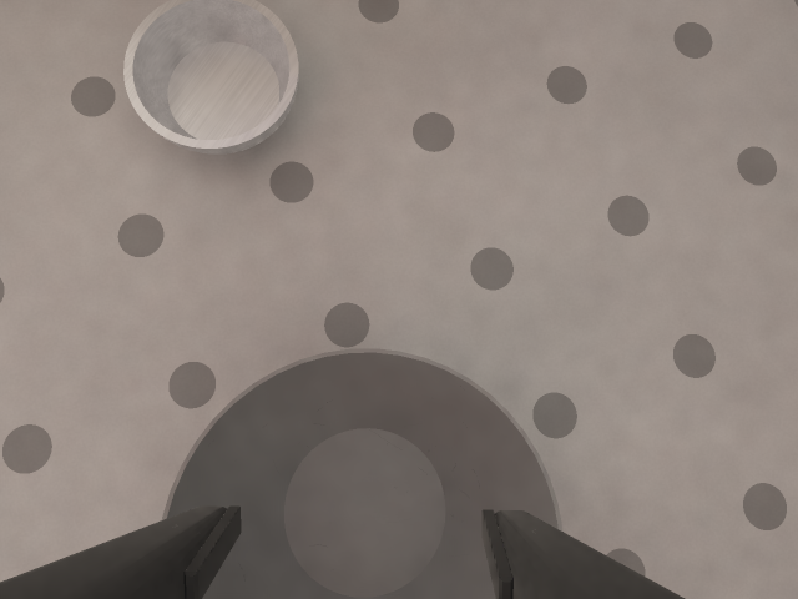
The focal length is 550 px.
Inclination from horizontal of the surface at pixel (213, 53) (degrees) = 0
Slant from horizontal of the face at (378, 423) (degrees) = 56
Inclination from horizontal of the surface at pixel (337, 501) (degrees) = 0
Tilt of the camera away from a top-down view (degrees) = 10
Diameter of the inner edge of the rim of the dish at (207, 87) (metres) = 0.05
